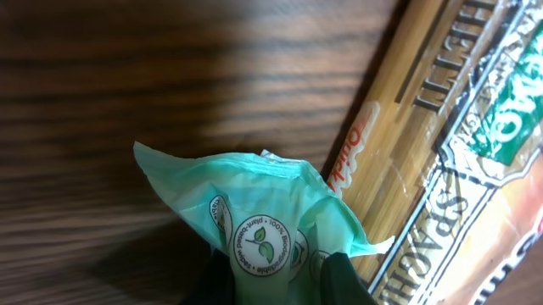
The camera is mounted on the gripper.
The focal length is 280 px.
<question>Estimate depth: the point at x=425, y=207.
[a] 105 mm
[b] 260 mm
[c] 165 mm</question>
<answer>a</answer>
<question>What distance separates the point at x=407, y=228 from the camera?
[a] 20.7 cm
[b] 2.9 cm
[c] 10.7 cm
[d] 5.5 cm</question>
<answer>c</answer>
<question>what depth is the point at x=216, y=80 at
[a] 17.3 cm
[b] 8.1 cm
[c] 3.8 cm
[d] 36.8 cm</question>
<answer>b</answer>
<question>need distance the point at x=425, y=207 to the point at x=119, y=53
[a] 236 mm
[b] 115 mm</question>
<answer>b</answer>
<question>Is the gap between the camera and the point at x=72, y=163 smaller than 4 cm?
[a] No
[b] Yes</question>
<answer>a</answer>
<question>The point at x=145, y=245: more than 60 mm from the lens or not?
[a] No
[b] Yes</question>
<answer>b</answer>
